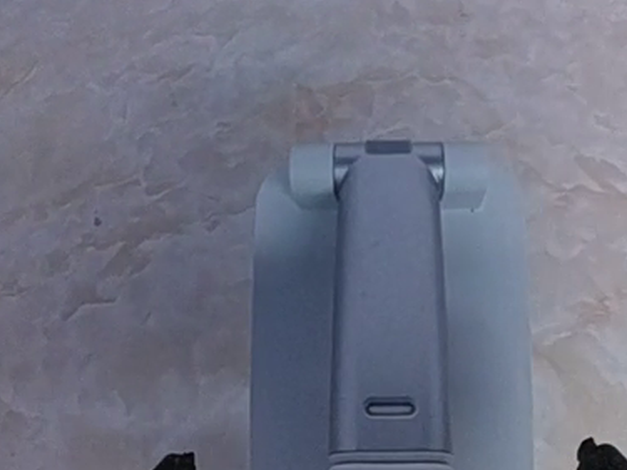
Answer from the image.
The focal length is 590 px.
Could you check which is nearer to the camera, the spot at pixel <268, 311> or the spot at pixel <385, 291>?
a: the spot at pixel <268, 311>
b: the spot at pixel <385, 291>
b
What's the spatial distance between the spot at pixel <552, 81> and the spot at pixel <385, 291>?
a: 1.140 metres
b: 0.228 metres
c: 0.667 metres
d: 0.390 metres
b
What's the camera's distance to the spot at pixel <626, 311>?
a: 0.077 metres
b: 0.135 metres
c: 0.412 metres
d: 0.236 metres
d
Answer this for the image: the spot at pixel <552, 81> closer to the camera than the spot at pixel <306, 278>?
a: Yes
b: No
b
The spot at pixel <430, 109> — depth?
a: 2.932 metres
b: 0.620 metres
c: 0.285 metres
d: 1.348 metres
c
